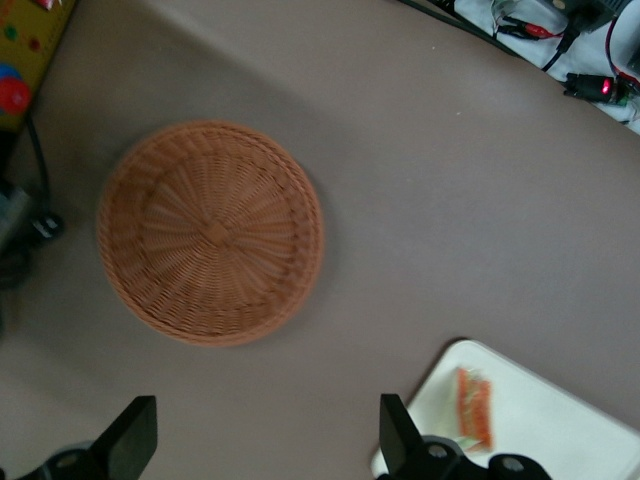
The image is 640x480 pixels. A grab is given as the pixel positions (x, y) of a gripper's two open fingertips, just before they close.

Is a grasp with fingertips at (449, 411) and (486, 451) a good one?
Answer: Yes

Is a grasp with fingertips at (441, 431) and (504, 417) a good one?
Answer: Yes

